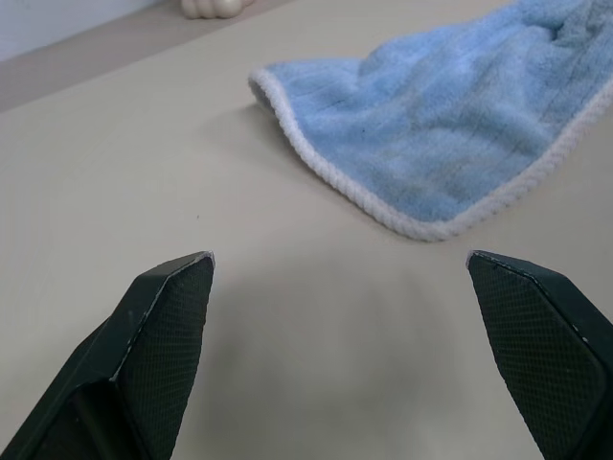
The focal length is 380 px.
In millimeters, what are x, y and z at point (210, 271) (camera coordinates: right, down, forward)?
(-26, 11, 102)

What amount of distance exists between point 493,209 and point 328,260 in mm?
77

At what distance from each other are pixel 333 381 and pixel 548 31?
0.255 m

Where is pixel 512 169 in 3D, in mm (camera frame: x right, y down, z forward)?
(99, -30, 179)

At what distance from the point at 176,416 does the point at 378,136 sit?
183mm

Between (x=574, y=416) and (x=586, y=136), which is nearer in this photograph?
(x=574, y=416)

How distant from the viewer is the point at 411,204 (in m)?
0.179

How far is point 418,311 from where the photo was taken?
14.2cm

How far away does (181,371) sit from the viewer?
0.077 metres

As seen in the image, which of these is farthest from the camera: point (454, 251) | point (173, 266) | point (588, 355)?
point (454, 251)

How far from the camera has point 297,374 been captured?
0.130 meters

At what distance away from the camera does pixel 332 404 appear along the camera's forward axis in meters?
0.119

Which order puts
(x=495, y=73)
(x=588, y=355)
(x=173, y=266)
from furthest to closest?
(x=495, y=73)
(x=173, y=266)
(x=588, y=355)

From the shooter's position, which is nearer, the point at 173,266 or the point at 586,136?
the point at 173,266

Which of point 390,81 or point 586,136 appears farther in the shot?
point 390,81

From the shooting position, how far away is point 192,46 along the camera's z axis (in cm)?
39.4

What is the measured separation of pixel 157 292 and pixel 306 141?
167 mm

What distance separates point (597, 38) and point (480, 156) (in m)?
0.110

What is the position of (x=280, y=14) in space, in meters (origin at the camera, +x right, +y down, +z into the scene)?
(-0.027, -0.227, 0.392)

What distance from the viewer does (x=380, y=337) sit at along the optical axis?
13.7cm

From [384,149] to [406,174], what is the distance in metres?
0.024

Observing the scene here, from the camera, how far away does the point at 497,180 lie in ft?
0.580

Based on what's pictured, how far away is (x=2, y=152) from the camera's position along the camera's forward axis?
331 mm
